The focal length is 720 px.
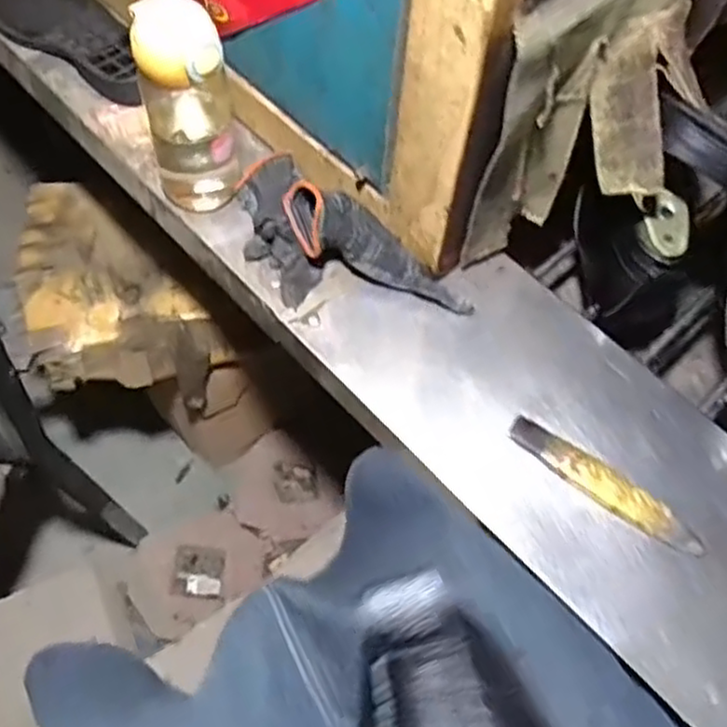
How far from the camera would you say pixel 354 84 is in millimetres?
562

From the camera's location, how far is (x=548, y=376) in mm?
628

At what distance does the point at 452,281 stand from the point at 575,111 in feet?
0.61

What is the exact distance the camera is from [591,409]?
611 millimetres

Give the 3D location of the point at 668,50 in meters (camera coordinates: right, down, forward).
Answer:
(0.233, -0.239, 0.539)

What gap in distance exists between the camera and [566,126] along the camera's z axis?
568 millimetres

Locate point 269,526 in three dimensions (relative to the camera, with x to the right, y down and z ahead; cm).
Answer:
(-15.4, 26.7, 120.6)

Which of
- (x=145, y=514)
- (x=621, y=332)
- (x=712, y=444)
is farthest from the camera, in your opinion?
(x=145, y=514)

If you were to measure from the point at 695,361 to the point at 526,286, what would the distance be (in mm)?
268

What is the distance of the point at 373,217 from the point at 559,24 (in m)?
0.24

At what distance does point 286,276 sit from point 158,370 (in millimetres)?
395

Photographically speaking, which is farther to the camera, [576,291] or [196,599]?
[196,599]

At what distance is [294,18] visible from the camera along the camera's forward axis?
1.875ft

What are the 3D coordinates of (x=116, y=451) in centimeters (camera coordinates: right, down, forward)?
(-43.4, 15.4, 128.1)

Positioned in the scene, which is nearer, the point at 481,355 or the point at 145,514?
the point at 481,355

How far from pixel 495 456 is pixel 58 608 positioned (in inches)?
28.93

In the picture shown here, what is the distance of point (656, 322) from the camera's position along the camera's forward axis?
0.77m

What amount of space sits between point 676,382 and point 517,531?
1.147 ft

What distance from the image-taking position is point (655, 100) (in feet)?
1.80

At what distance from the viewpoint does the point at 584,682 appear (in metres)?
0.40

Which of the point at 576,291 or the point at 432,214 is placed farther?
the point at 576,291

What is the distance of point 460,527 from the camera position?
451 millimetres

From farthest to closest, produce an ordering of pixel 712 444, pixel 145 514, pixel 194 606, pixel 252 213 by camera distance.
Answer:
pixel 145 514 → pixel 194 606 → pixel 252 213 → pixel 712 444
